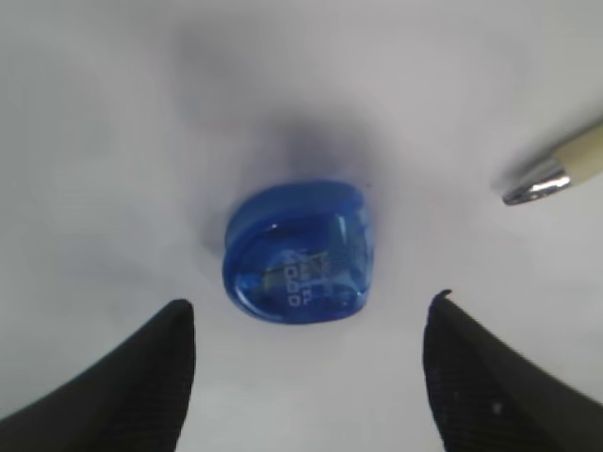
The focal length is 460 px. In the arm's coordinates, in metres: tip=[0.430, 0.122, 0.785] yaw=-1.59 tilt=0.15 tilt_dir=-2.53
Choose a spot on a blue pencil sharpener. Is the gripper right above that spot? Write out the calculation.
Blue pencil sharpener: pixel (301, 249)
Spot straight below the gripper: (309, 322)
Gap right in the image ≈ -0.001 m
Gap up in the image ≈ 0.023 m
Image right, in the arm's axes = (cos(yaw), sin(yaw)) = (cos(-1.59), sin(-1.59)) = (-0.019, -1.000)
Image up, in the arm's axes = (-sin(yaw), cos(yaw)) = (1.000, -0.019)
Move = gap right × image right + gap up × image up = -0.001 × (-0.019, -1.000) + 0.023 × (1.000, -0.019) = (0.023, 0.001) m
New position = tip + move = (0.430, 0.122) + (0.023, 0.001) = (0.453, 0.123) m
Length of the move = √(0.023² + 0.001²) = 0.023 m
Lined up (within 0.02 m)? 0.023 ≥ 0.02, so no
